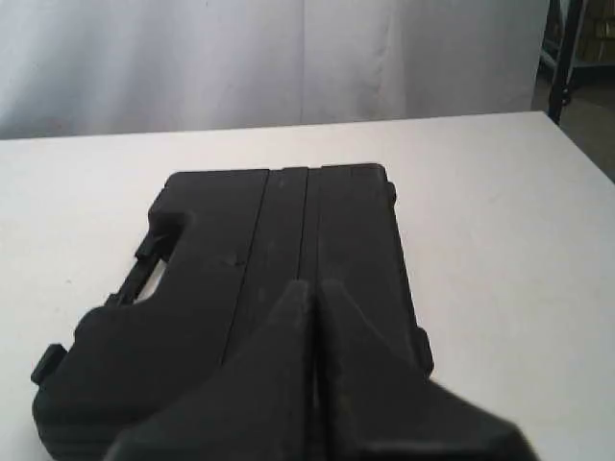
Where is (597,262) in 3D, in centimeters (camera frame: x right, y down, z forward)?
(24.1, 4.3, 39.7)

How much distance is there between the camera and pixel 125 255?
449 millimetres

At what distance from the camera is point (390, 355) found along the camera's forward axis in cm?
8.0

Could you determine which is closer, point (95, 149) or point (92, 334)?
point (92, 334)

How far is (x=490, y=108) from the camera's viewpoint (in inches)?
31.95

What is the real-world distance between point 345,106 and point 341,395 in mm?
745

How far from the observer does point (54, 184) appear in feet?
1.869

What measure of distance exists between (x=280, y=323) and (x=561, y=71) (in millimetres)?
931

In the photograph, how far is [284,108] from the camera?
2.638 ft

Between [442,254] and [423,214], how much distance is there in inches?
2.48

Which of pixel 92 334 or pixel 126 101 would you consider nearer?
pixel 92 334

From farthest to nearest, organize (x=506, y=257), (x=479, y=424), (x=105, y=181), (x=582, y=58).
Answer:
1. (x=582, y=58)
2. (x=105, y=181)
3. (x=506, y=257)
4. (x=479, y=424)

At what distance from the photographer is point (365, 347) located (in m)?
0.083

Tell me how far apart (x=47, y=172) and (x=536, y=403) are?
578 millimetres

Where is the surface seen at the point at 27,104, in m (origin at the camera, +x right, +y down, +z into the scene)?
(-0.489, -0.187, 0.839)

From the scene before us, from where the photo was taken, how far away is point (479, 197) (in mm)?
489

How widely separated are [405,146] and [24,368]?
17.95 inches

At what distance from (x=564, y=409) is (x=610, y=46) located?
263.8 cm

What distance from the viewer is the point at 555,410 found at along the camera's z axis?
292mm

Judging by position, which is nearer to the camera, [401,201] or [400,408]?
[400,408]

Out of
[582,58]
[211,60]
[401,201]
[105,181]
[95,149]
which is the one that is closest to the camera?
[401,201]

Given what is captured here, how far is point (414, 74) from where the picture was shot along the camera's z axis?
767 millimetres

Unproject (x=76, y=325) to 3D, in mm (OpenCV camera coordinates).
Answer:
(-183, 91, 381)
